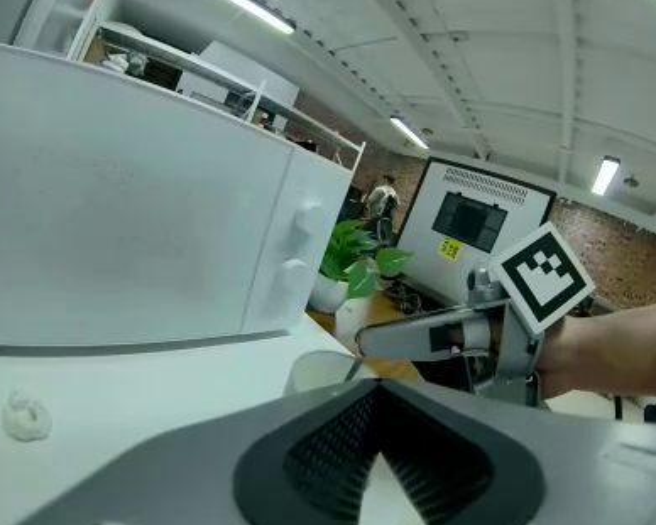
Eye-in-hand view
The 3D distance between the surface at column 315, row 208 and the surface at column 580, row 358 comes to 12 in.
The 3D distance between the surface at column 354, row 53 and the surface at column 212, row 416 comes to 155 in.
The 3D distance between the surface at column 357, row 451 and the surface at column 354, row 98 comes to 187 in.
